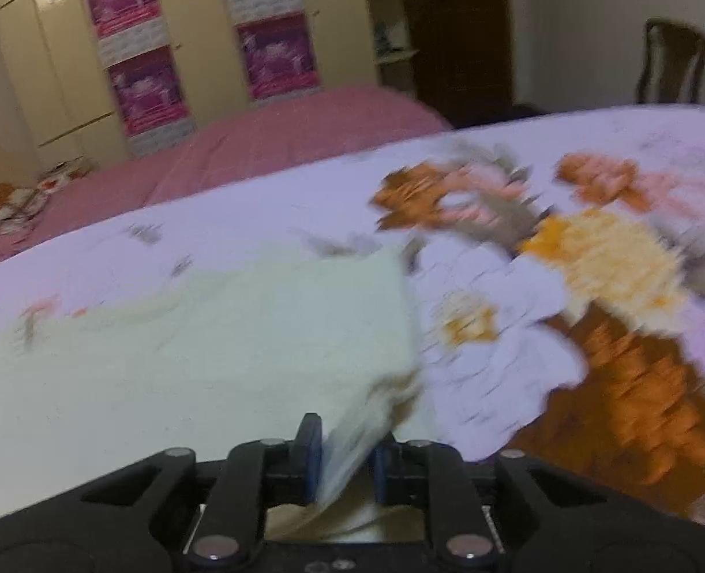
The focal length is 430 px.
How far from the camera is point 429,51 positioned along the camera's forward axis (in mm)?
2659

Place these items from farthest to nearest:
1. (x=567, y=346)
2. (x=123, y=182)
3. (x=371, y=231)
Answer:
(x=123, y=182)
(x=371, y=231)
(x=567, y=346)

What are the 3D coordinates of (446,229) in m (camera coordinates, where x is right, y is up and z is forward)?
(0.065, 0.040, 0.293)

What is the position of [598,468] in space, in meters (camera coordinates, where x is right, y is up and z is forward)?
(0.102, -0.072, 0.143)

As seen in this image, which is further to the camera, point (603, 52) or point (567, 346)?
point (603, 52)

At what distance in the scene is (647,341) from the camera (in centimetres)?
18.7

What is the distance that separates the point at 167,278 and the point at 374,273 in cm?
15.9

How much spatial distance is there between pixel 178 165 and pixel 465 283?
4.450 ft

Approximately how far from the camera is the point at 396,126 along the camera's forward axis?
130.2 centimetres

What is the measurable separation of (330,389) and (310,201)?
0.22m

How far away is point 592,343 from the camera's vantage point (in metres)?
0.20

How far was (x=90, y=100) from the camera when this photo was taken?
1.93m

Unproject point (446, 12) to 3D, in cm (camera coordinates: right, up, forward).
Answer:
(64.9, 192.4, 250.8)

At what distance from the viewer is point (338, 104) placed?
1659 millimetres

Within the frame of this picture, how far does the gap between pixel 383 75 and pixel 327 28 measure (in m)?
0.61

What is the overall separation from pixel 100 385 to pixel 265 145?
123.6cm

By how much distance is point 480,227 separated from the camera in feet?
0.95

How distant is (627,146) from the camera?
371 mm

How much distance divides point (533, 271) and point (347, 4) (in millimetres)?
2349

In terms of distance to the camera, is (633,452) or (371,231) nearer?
(633,452)

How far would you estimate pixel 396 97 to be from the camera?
1656mm

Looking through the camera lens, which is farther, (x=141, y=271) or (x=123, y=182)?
(x=123, y=182)

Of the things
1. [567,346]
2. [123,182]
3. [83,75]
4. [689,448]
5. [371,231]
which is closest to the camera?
[689,448]
